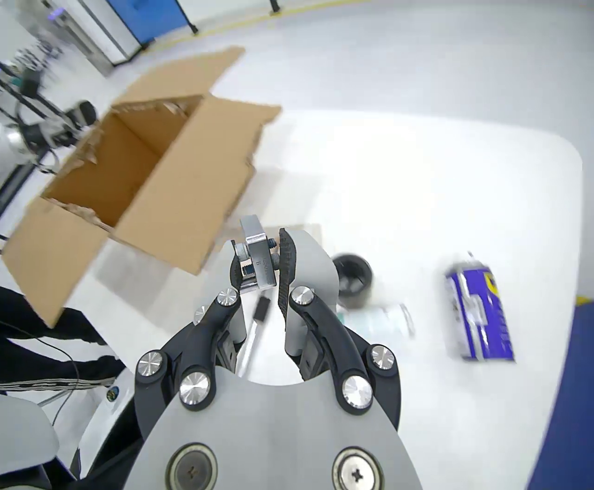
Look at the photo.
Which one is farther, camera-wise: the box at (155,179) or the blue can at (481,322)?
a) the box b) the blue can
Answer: a) the box
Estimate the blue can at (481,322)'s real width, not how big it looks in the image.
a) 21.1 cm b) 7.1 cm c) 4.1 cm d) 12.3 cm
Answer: c) 4.1 cm
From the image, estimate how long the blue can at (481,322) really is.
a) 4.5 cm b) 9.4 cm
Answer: b) 9.4 cm
